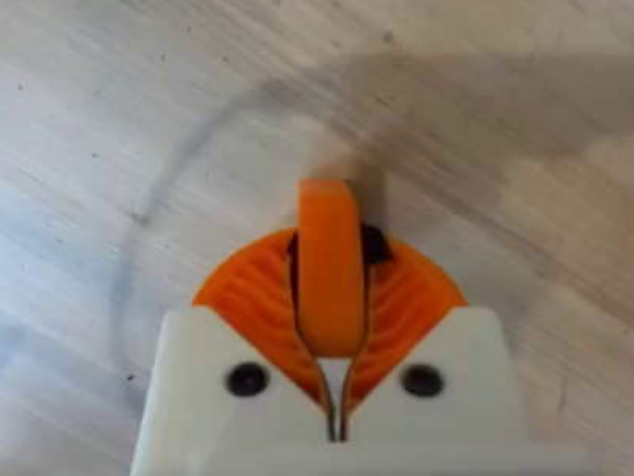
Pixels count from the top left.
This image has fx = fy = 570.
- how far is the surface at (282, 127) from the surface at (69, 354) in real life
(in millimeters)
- About 141 mm.
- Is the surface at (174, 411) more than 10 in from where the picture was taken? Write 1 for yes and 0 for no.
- 0
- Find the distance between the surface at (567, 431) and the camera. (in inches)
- It's 10.2 in away.
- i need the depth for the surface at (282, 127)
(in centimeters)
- 23.7 cm, roughly.
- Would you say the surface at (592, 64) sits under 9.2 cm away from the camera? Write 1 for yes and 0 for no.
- 0
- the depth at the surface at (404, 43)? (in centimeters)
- About 22.9 cm from the camera.
